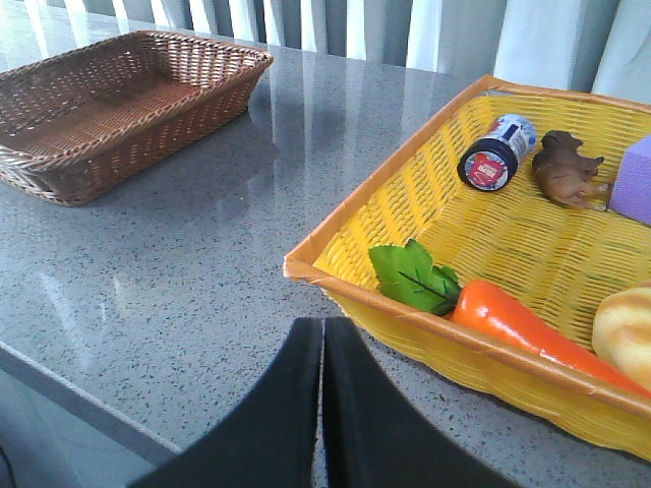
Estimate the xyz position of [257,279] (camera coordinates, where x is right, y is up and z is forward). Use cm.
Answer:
(-5.2, -3.8, 40.2)

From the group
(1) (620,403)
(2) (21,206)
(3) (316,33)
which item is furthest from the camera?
(3) (316,33)

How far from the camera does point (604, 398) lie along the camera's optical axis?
22.1cm

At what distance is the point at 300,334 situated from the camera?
10.3 cm

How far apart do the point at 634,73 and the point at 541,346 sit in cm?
53.9

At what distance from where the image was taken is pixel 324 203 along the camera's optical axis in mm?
491

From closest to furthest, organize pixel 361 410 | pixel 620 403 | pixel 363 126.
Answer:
1. pixel 361 410
2. pixel 620 403
3. pixel 363 126

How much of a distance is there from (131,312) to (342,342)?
31.6cm

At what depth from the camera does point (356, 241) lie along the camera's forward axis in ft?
1.137

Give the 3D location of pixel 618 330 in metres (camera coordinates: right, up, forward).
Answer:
(0.178, -0.059, 0.302)

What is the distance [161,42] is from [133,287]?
469mm

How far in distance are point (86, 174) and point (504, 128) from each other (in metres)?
0.394

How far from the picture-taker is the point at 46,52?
857mm

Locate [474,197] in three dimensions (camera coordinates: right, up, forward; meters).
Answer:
(0.144, 0.033, 0.476)

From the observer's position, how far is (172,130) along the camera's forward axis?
0.538 meters

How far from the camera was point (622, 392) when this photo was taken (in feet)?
0.724

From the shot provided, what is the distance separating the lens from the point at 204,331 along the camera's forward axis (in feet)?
1.176

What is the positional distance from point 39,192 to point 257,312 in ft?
0.874

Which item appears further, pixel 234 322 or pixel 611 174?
pixel 611 174

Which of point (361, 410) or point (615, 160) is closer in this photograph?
point (361, 410)

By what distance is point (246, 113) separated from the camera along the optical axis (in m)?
0.661

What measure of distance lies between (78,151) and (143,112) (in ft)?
0.737

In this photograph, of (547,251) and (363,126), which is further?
(363,126)
